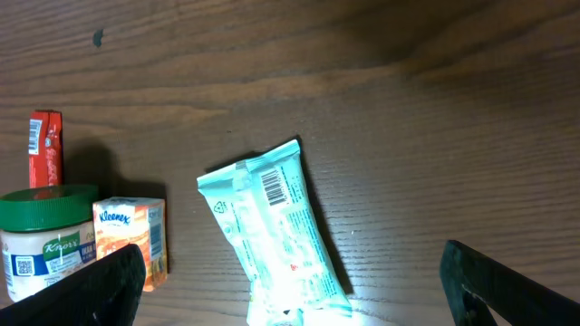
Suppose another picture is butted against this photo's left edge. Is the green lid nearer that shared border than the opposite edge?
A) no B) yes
B) yes
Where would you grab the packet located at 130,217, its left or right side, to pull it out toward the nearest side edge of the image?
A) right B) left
B) left
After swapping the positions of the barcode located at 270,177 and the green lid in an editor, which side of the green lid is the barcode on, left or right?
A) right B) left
B) left
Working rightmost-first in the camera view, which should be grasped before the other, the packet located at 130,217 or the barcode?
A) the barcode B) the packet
A) the barcode
